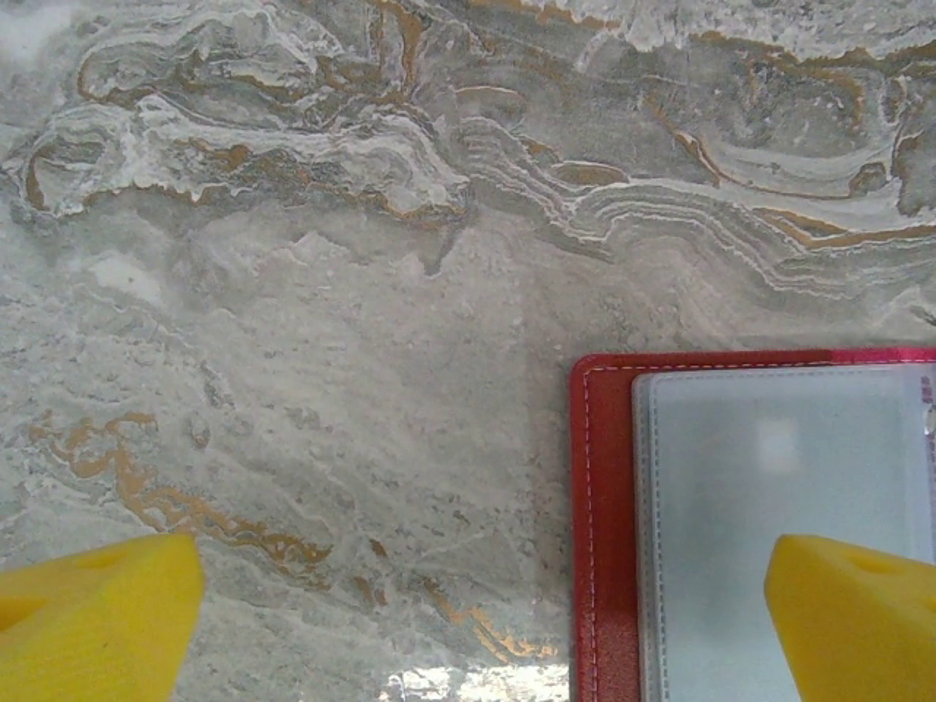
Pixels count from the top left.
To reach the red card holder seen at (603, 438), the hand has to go right.
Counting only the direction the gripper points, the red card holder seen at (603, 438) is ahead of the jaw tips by 1.4 inches.
